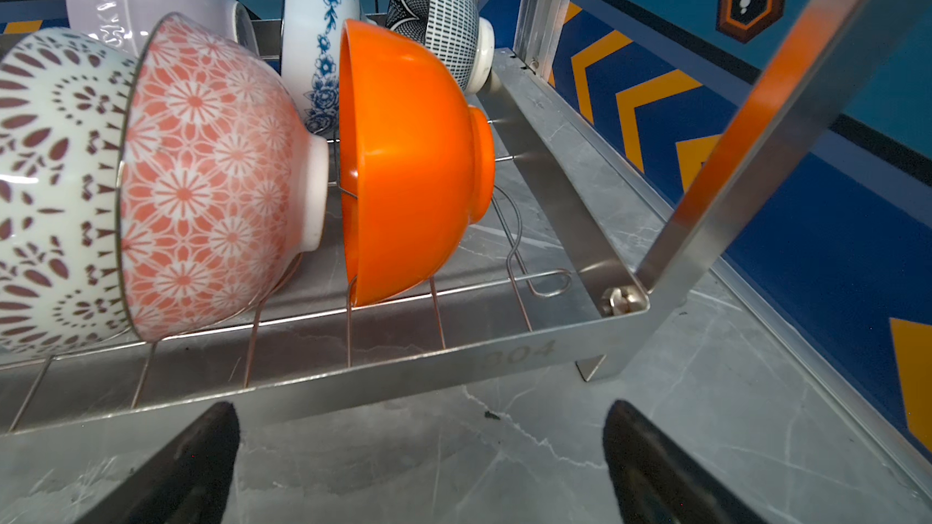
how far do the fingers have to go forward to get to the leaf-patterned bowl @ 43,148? approx. 3.4 centimeters
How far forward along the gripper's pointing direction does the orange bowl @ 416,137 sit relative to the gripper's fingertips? approx. 4.9 centimeters
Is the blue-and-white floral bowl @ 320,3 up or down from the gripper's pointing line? up
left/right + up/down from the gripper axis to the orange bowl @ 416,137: 0.3 centimeters left, 5.6 centimeters up
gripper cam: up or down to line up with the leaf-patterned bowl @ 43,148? up
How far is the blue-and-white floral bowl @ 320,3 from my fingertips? approx. 18.7 centimeters
